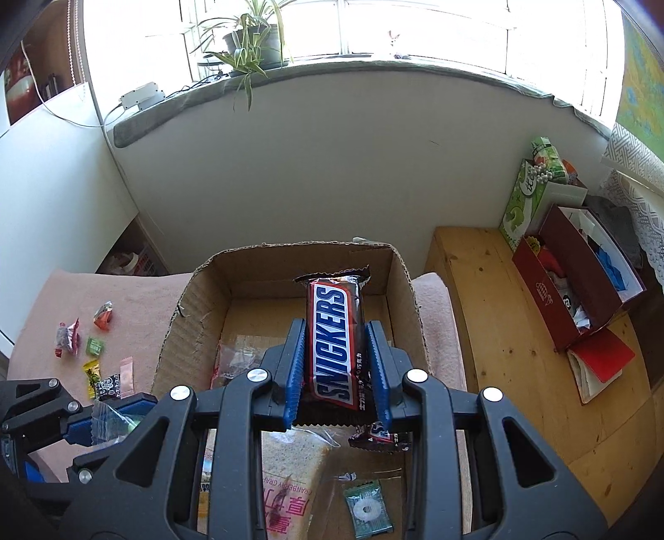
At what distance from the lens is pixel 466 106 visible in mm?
435

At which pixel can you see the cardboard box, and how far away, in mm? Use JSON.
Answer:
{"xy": [233, 274], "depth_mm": 225}

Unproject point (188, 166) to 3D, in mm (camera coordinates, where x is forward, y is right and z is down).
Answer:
(569, -387, -254)

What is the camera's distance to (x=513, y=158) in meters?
0.503

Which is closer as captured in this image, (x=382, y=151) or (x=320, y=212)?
(x=382, y=151)

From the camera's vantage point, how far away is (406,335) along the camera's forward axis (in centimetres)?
16.8

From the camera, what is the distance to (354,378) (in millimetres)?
96

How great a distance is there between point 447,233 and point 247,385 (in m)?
0.703

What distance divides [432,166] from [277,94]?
394 mm

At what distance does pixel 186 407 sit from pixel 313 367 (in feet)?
0.178

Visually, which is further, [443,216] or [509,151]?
[443,216]

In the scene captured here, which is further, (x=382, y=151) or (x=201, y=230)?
(x=201, y=230)

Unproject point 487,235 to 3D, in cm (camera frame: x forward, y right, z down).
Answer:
(65.6, 45.3, -7.9)

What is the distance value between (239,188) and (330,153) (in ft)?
0.841

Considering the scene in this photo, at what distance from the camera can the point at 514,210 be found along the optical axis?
570 millimetres

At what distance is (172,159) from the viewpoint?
1.806 ft

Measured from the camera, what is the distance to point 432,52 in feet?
2.732

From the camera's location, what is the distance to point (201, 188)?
2.026 ft
